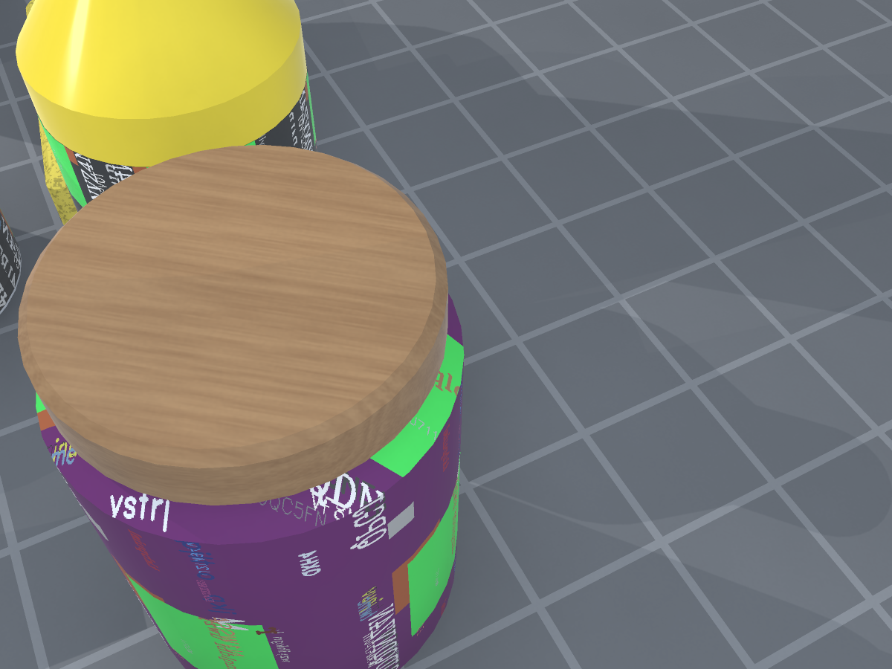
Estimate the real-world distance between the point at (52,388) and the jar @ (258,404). ~31 millimetres.
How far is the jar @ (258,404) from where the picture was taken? ~138 millimetres.
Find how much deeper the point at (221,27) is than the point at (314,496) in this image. ~57 millimetres.
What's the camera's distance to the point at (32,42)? ~208 millimetres.
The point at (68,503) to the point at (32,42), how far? ~118 millimetres.
